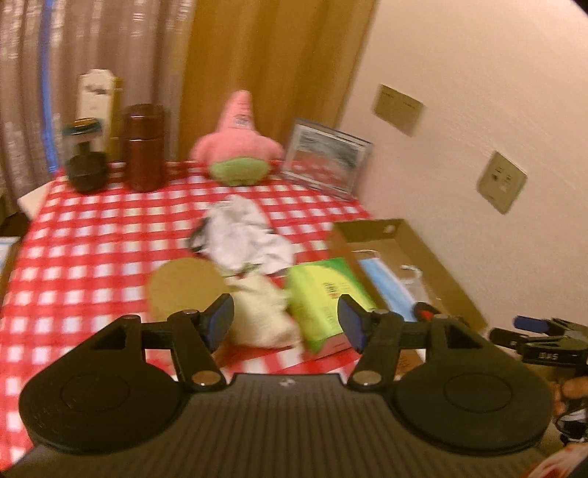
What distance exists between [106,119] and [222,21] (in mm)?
696

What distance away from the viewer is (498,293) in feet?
1.33

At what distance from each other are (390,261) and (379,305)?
197mm

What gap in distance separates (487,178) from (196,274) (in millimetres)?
521

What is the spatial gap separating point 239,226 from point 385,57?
0.61 m

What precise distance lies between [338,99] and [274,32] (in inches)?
11.89

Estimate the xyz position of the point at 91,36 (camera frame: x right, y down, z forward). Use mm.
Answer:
(-1003, -1006, 846)

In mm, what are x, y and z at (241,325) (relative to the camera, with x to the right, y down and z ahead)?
(-62, 123, 349)

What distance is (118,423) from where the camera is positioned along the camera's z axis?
39mm

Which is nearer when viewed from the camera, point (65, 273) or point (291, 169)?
point (65, 273)

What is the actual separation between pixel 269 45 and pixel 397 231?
590 millimetres

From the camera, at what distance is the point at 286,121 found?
78.2 centimetres

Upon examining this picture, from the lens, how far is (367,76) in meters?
0.70

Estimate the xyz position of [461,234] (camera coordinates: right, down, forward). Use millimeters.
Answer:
(361, 3, 489)

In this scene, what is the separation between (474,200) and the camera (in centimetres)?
45.4

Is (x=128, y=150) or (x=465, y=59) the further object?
(x=128, y=150)

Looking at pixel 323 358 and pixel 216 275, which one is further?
pixel 323 358

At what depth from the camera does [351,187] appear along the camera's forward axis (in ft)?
2.41

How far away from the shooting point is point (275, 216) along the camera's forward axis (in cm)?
63.4

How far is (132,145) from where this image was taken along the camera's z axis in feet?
1.70

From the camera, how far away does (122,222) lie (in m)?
0.50

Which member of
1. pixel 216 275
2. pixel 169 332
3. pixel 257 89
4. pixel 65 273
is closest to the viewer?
pixel 169 332

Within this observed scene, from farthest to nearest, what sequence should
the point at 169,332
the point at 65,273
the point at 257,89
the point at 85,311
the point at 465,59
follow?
the point at 257,89 > the point at 465,59 > the point at 65,273 > the point at 85,311 > the point at 169,332
